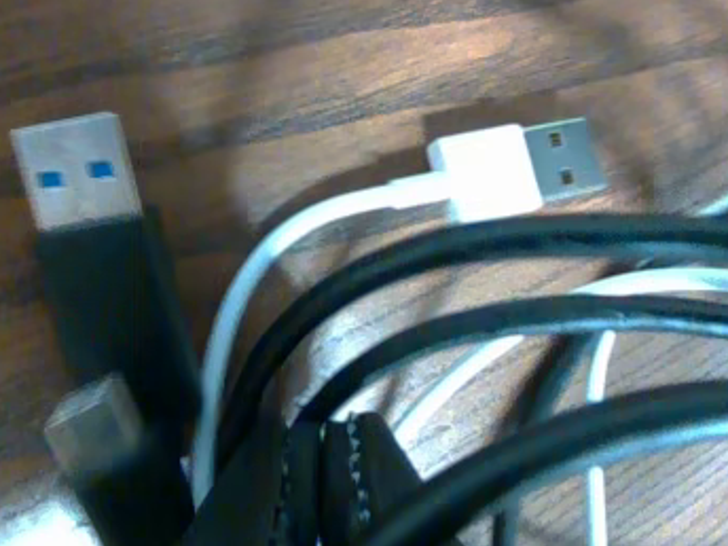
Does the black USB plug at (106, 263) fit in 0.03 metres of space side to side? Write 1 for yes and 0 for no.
1
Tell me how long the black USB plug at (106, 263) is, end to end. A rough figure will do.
0.04 metres.
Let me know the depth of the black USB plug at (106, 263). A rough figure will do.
0.08 metres.
